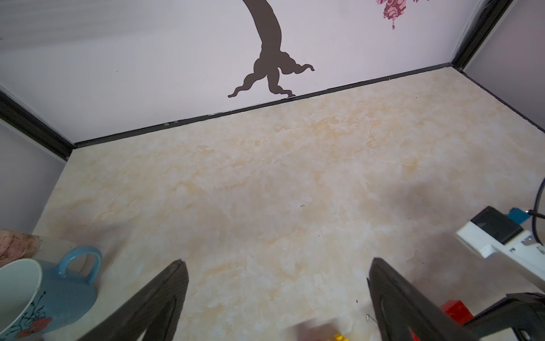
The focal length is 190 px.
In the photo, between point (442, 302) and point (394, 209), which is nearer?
point (442, 302)

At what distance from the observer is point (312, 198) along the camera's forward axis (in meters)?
0.376

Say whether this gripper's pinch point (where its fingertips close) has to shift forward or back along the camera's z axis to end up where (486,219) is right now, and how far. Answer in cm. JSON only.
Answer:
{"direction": "forward", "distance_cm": 10.7}

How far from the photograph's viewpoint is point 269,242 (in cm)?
33.7

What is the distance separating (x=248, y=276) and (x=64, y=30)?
538mm

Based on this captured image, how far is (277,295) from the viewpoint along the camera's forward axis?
0.293 metres

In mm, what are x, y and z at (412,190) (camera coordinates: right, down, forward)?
(268, 49, 371)

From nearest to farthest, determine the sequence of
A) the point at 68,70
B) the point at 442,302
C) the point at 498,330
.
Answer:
the point at 498,330, the point at 442,302, the point at 68,70

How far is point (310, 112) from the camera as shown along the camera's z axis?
1.667 ft

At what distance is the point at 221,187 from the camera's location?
1.318 feet

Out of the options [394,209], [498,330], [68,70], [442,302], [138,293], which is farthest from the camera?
[68,70]

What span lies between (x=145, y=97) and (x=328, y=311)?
57.6 cm

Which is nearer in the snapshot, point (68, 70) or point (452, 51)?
point (68, 70)

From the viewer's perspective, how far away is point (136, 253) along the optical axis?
1.114 feet

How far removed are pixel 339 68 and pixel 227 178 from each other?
0.435 meters

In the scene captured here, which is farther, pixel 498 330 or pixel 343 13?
pixel 343 13

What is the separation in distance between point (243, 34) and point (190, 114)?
0.248 meters

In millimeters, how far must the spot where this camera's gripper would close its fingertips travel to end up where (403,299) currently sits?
54

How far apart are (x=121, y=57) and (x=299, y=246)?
51.4 cm

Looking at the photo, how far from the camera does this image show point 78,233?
36.7cm

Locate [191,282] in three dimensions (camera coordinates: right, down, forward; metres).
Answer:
(-0.136, 0.181, 0.310)

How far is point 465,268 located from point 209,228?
425mm

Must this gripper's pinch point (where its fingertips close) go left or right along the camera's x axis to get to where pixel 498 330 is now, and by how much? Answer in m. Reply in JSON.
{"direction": "right", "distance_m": 0.213}

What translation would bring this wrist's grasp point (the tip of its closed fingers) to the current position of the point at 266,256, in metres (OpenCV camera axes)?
(-0.015, 0.097, 0.229)

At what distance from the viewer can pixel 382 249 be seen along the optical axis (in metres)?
0.319

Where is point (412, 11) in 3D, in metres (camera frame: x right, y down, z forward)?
(0.359, -0.369, 0.493)

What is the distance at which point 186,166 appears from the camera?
1.435ft
